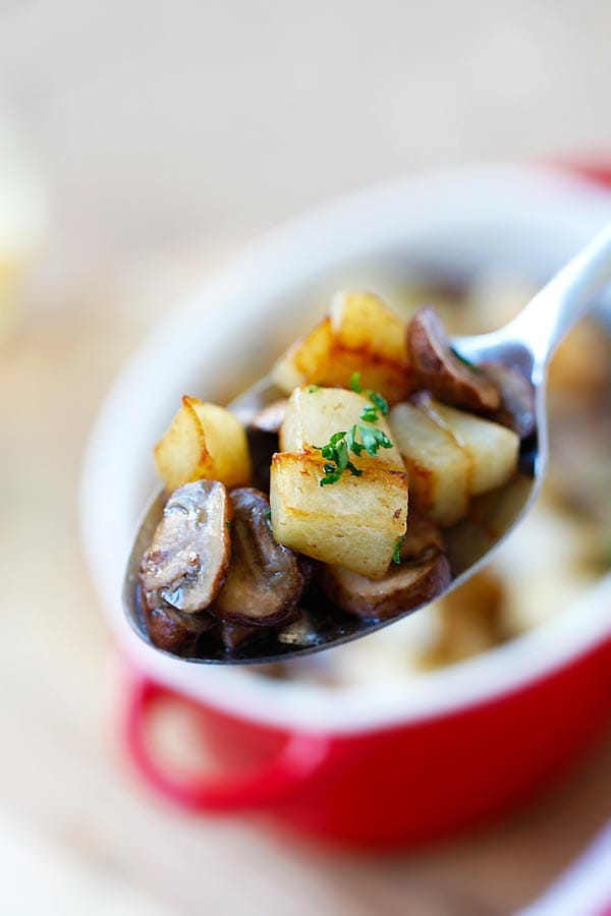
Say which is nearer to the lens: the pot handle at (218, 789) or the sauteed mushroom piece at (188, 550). the sauteed mushroom piece
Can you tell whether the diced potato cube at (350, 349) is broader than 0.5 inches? yes
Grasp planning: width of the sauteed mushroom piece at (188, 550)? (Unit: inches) 0.5 inches
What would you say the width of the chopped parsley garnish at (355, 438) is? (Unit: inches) 0.3 inches
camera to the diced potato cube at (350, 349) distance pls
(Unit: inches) 11.4 inches
